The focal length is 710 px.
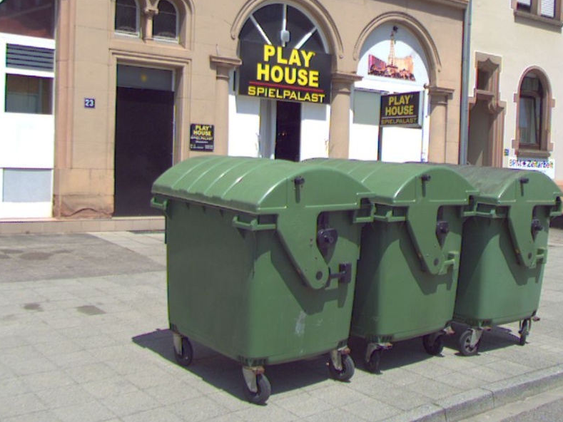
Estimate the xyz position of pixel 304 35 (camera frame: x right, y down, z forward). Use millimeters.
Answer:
(435, -3260, 13583)

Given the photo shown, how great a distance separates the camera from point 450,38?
15781mm

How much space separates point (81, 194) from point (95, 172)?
0.40 metres

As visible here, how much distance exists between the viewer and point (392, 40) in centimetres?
1498

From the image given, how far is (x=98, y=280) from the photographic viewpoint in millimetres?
7627

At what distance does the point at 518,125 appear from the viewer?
17.4 m

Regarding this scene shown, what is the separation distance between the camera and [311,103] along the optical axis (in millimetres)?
13814

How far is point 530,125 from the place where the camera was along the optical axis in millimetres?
18734

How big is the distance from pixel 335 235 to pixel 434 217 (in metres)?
0.92

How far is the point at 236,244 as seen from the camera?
4.40 m

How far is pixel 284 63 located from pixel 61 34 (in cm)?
421

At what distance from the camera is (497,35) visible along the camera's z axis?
1677 centimetres

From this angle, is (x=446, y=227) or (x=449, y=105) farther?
(x=449, y=105)

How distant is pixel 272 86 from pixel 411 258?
27.9 feet

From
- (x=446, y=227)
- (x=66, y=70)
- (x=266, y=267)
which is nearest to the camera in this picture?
(x=266, y=267)

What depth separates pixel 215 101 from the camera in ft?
40.5

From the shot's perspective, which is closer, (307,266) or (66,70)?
(307,266)

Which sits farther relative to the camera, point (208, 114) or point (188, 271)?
point (208, 114)

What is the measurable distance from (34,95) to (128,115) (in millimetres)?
1500

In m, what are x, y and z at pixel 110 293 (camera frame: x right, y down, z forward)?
(-1.70, 0.79, 7.09)

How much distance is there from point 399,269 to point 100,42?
7.67 m

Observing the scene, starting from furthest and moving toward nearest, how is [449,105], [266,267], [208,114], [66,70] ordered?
1. [449,105]
2. [208,114]
3. [66,70]
4. [266,267]

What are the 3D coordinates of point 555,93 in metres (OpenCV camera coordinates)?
(7.04, -2.93, 18.24)
